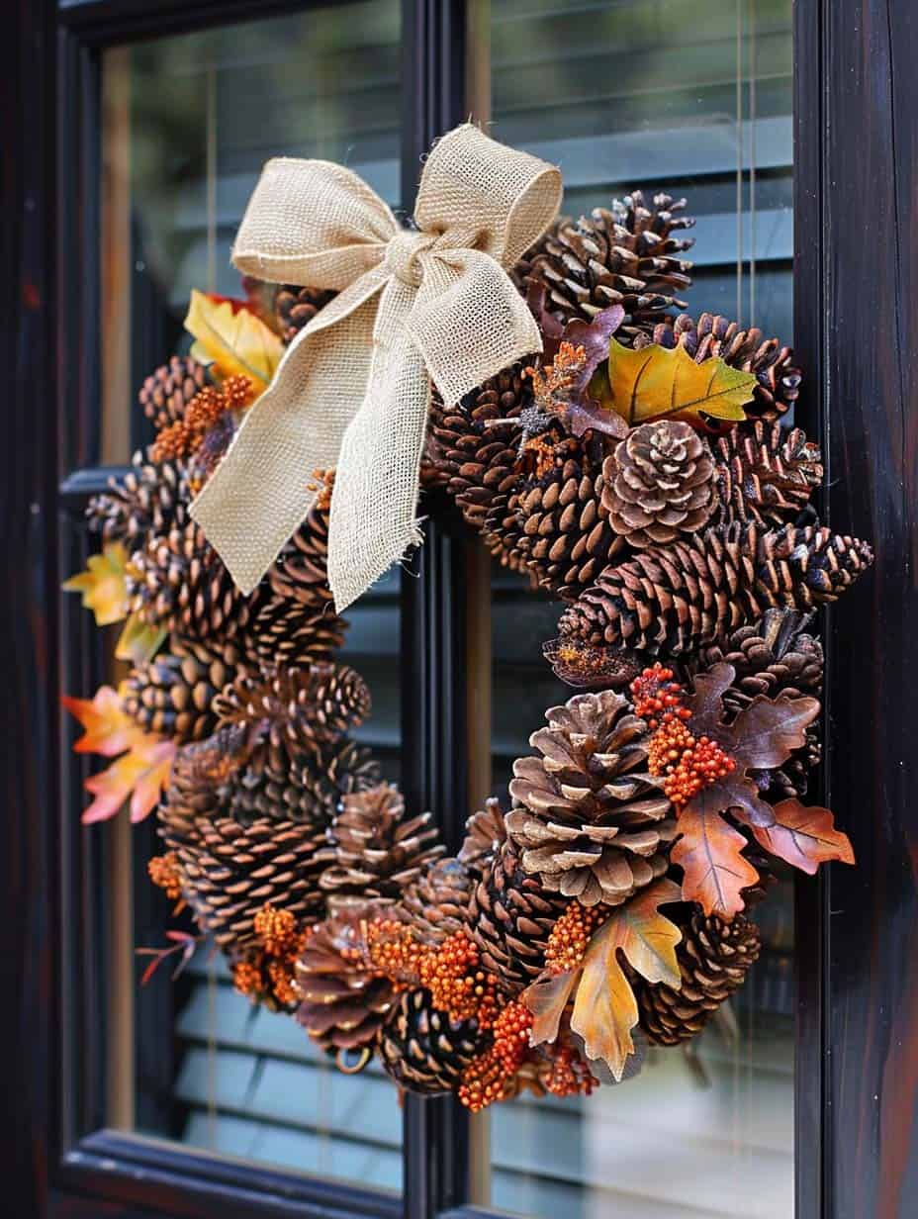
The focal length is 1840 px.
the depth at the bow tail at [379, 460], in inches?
roughly 34.9 inches

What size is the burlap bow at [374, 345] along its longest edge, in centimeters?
roughly 25.5 centimeters

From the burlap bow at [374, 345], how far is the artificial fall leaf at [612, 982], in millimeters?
roughly 332 millimeters

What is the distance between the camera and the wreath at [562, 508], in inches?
roughly 34.0 inches

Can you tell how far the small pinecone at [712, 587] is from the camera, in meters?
roughly 0.841 meters

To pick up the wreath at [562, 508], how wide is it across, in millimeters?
roughly 465 millimeters

